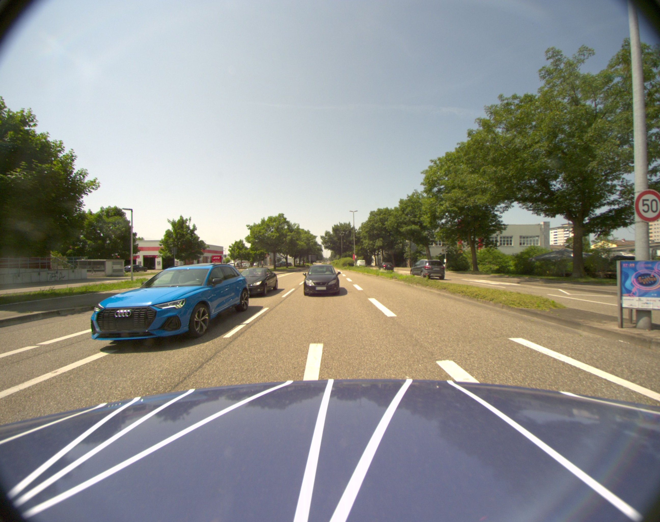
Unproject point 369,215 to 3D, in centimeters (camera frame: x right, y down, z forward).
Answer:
(1076, -1349, 6566)

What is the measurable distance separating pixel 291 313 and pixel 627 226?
23209mm

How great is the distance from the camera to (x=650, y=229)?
13.5 feet

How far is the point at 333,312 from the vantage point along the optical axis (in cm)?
767

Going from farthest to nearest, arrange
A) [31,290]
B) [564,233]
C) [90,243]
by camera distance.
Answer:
[90,243] > [564,233] > [31,290]

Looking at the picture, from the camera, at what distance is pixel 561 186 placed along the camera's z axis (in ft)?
58.9

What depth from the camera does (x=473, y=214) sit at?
929 inches

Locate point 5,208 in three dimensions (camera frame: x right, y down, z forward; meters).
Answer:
(-12.25, -2.06, 8.72)

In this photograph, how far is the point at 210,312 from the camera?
5.51 metres

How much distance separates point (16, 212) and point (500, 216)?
36395mm

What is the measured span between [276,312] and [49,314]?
775cm

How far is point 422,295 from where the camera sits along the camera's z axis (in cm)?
1063

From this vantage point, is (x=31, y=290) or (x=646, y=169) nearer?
(x=646, y=169)

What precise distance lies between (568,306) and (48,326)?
17.3 m

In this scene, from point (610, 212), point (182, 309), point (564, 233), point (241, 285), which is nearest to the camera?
point (182, 309)

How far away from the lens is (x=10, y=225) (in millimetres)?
8826

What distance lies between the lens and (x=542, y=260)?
23738mm

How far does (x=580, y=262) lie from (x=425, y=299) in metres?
15.8

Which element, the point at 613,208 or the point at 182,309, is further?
the point at 613,208

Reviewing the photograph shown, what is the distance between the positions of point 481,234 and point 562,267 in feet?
24.0

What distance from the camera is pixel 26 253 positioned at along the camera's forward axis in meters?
9.86

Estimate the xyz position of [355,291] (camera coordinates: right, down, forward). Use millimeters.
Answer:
(1324, 1532, 12497)

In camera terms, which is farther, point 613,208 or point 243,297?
point 613,208
